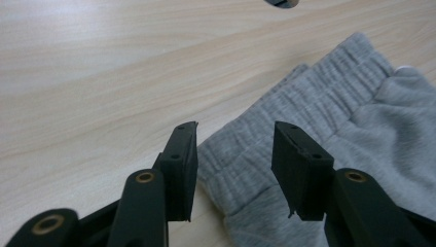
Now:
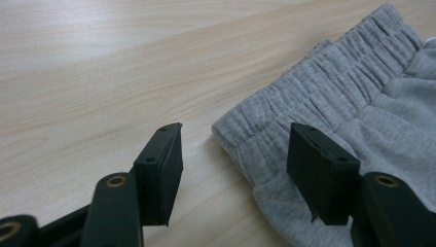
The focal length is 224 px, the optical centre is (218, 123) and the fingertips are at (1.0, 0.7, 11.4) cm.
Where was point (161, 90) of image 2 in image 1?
[141, 114]
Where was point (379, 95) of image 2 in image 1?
[346, 123]
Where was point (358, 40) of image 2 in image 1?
[330, 67]
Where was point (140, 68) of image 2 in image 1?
[120, 91]
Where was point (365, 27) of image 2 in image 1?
[336, 55]
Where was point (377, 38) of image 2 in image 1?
[348, 66]
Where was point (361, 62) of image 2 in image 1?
[332, 89]
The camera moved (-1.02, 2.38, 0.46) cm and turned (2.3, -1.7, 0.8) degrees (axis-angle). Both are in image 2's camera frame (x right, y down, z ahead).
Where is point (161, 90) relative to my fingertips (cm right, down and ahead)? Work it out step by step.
In image 1: (141, 114)
Lens distortion: small
With the camera's turn undone = (141, 114) rotated by (-2.3, 1.7, -0.8) degrees = (148, 124)
Parallax in y = 124 - 90 = 34 px
Pixels from centre = 124 - 123 = 1 px
Depth = (focal length * move down - pixels from centre * move ahead) / parallax = (224 * 2.38 - 1 * 0.46) / 34 = (533.12 - 0.46) / 34 = 532.66 / 34 = 15.7 cm
Right of the camera = (x - centre x) * depth / focal length = (161 - 218) * 15.7 / 224 = -4.0 cm
Down from the camera = (y - centre y) * depth / focal length = (90 - 123) * 15.7 / 224 = -2.3 cm
From the fingertips = (right, down, depth) - fingertips = (-4.0, -2.3, 15.7) - (1.0, 0.7, 11.4) = (-5.0, -3.0, 4.3) cm
Between the fingers? no
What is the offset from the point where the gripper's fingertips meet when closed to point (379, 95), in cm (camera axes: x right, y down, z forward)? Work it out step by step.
In image 1: (346, 123)
Lens distortion: small
With the camera's turn undone = (346, 123) rotated by (-2.3, 1.7, -0.8) degrees = (355, 130)
Parallax in y = 130 - 95 = 35 px
Pixels from centre = 130 - 123 = 7 px
Depth = (focal length * move down - pixels from centre * move ahead) / parallax = (224 * 2.38 - 7 * 0.46) / 35 = (533.12 - 3.22) / 35 = 529.9 / 35 = 15.1 cm
Right of the camera = (x - centre x) * depth / focal length = (379 - 218) * 15.1 / 224 = 10.9 cm
Down from the camera = (y - centre y) * depth / focal length = (95 - 123) * 15.1 / 224 = -1.9 cm
From the fingertips = (right, down, depth) - fingertips = (10.9, -1.9, 15.1) - (1.0, 0.7, 11.4) = (9.9, -2.6, 3.7) cm
Between the fingers? no
